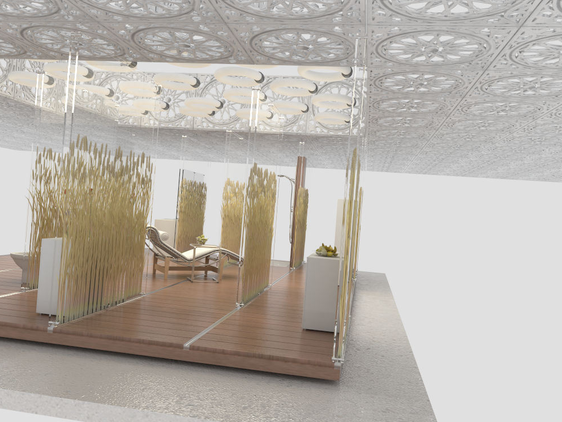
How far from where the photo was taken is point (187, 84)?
26.3ft

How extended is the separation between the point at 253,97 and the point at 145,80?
4.12 ft

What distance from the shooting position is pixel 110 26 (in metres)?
4.77

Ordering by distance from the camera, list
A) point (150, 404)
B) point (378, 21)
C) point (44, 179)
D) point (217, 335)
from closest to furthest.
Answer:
point (150, 404), point (378, 21), point (217, 335), point (44, 179)

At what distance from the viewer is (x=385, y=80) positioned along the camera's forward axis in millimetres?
5904

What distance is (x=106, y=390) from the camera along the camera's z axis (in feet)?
11.4

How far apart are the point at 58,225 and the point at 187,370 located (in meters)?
1.72

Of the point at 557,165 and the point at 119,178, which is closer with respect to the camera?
the point at 119,178

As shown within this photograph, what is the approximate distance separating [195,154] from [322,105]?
3.76 meters

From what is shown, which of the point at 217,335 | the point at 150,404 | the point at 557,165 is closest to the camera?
the point at 150,404

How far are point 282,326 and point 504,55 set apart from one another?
340 centimetres

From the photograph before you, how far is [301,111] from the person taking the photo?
30.2 feet

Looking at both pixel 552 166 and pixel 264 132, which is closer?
pixel 264 132

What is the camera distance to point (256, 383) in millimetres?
3835

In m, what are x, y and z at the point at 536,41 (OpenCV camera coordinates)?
(2.21, -1.47, 4.34)

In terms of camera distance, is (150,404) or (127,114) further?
(127,114)

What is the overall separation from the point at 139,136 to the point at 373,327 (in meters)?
3.57

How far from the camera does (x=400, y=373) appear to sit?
4.37m

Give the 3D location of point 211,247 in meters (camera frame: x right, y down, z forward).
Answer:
(-1.06, 0.56, 7.64)

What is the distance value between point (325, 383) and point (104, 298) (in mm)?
2528

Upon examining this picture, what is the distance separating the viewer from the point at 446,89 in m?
6.10

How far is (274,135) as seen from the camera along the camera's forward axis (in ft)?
23.0

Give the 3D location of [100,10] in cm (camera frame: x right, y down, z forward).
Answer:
(-158, -175, 437)
